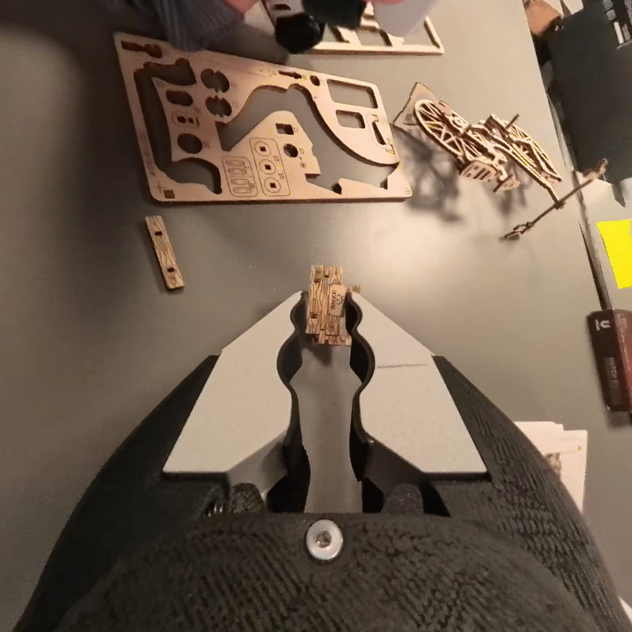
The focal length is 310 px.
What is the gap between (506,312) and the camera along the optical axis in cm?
24.5

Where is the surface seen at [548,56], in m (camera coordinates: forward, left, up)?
(0.458, -0.347, 0.384)

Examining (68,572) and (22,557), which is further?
(22,557)

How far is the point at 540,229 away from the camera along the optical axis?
29.1 centimetres

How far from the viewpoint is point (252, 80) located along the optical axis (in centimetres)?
19.0

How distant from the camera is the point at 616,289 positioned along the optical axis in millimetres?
330

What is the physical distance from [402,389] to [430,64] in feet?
1.03

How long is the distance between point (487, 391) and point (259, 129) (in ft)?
0.74

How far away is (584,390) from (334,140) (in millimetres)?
296

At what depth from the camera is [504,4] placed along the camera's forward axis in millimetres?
358

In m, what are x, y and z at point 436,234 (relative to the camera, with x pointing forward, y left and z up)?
(0.231, -0.091, 0.060)

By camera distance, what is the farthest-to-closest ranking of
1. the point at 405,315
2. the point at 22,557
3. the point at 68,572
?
the point at 405,315 → the point at 22,557 → the point at 68,572

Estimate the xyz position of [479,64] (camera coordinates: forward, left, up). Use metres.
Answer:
(0.307, -0.163, 0.247)

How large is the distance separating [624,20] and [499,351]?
0.51 m

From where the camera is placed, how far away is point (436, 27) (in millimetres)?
289

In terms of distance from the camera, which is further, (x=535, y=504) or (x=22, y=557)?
(x=22, y=557)

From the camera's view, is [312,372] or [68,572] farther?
[312,372]

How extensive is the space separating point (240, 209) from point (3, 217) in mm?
95

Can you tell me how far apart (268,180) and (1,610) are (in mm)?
205

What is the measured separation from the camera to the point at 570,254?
1.000ft

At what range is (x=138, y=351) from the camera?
0.452ft

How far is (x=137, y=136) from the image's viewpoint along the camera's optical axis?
0.16 m

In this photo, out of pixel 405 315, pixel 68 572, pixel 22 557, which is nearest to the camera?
pixel 68 572
